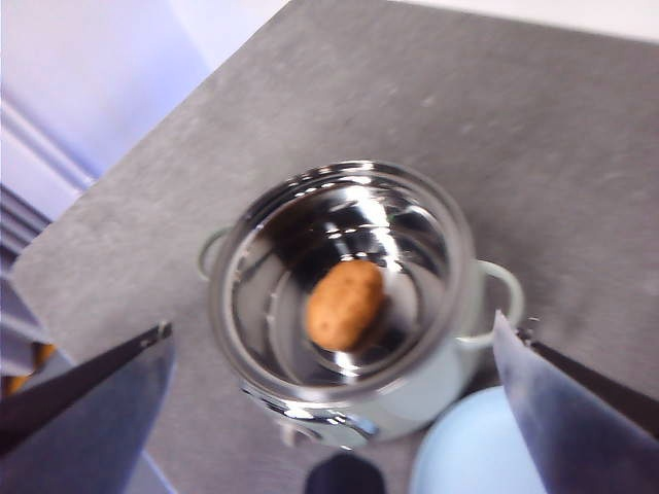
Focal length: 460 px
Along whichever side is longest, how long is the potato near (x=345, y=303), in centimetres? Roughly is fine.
9 centimetres.

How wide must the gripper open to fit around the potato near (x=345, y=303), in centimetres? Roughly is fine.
6 centimetres.

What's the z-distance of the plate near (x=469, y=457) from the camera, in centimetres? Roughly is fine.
41 centimetres.

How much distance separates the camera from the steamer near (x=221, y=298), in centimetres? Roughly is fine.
42 centimetres.

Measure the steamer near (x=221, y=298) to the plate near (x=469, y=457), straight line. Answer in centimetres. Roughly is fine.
26 centimetres.

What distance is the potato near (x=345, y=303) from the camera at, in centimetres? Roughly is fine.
42 centimetres.

